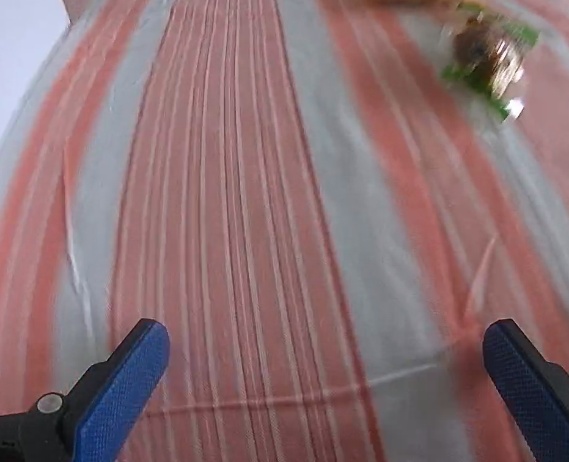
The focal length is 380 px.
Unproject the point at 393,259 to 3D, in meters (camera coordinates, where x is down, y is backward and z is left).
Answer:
(0.010, -0.132, -0.039)

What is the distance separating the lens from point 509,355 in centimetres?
8.9

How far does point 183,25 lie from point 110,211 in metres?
0.166

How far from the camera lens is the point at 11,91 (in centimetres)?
20.3

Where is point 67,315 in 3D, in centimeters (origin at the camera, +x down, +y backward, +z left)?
(3.4, -13.1, 8.8)

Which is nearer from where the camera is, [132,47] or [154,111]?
[154,111]

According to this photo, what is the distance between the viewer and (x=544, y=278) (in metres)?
0.121

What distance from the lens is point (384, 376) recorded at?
0.111m

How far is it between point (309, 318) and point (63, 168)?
149 millimetres

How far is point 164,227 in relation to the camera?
149 millimetres

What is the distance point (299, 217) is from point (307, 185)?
0.053ft

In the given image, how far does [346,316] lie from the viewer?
0.123m

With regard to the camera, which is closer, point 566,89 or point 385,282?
point 385,282

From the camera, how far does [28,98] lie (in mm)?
222

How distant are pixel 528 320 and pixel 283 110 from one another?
0.144 metres

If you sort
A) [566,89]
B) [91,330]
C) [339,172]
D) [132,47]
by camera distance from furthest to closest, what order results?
[132,47]
[566,89]
[339,172]
[91,330]

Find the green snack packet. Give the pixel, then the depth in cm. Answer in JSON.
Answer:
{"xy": [491, 63], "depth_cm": 15.8}

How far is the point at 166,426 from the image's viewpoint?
10.8 cm
